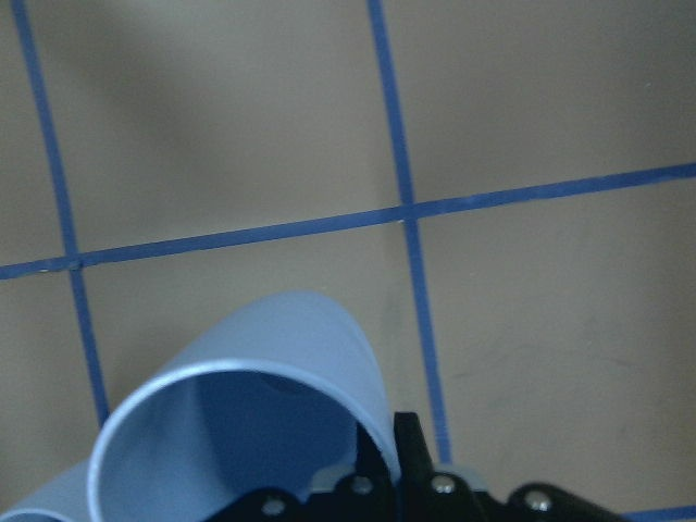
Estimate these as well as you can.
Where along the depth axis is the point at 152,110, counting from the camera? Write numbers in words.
thirty-five centimetres

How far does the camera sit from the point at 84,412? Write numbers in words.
thirty-seven centimetres

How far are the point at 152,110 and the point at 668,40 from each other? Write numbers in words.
thirty-four centimetres

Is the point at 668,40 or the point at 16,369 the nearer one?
the point at 668,40

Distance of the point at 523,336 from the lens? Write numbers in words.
thirty-five centimetres

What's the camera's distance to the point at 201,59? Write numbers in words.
thirty-four centimetres

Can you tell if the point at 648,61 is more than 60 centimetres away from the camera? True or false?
false

